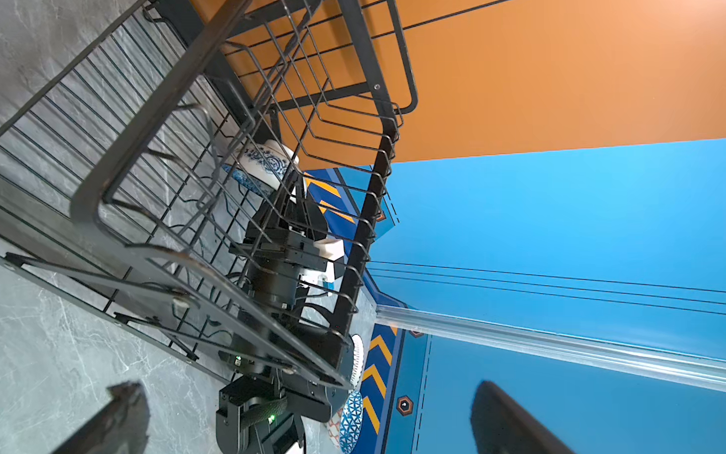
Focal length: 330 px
Measured in 3D, the distance from the rack at pixel [157, 165] to the floral bowl at pixel [266, 165] is thirteen centimetres.
Looking through the camera, the rack at pixel [157, 165] is about thirty-six centimetres away.
Measured from the camera, the farther of the floral bowl at pixel [266, 165] and the surface at [532, 427] is the floral bowl at pixel [266, 165].
The distance from the camera to the surface at [687, 320] is seventy-two centimetres.
The distance between the lens and the surface at [377, 265] is eighty-nine centimetres.
Looking through the camera, the surface at [46, 100] is about twenty-six centimetres away.
